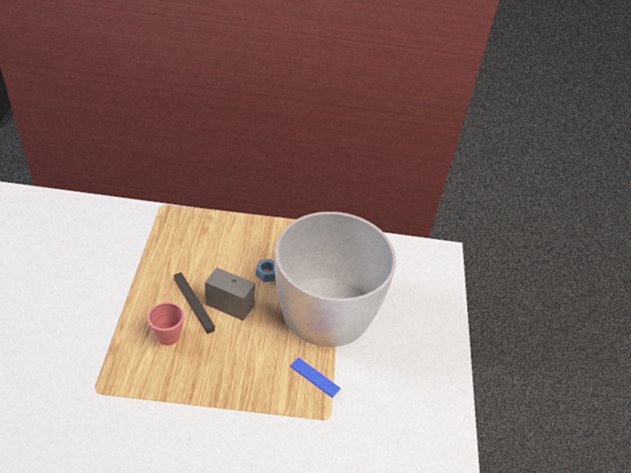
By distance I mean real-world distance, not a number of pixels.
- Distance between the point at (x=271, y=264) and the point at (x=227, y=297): 113 millimeters
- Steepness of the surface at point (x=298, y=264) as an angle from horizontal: 80 degrees
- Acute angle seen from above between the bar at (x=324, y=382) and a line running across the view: 39 degrees
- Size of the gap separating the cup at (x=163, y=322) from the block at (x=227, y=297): 52 millimeters
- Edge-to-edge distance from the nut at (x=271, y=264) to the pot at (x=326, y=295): 25 millimeters
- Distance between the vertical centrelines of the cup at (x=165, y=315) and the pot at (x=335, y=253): 237 millimeters
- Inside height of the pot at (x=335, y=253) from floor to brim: 124 millimeters
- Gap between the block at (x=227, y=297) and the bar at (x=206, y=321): 9 millimeters
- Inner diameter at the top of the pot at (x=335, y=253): 159 millimeters
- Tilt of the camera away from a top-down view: 45 degrees
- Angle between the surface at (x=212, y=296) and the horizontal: 90 degrees
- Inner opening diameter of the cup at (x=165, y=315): 44 millimeters
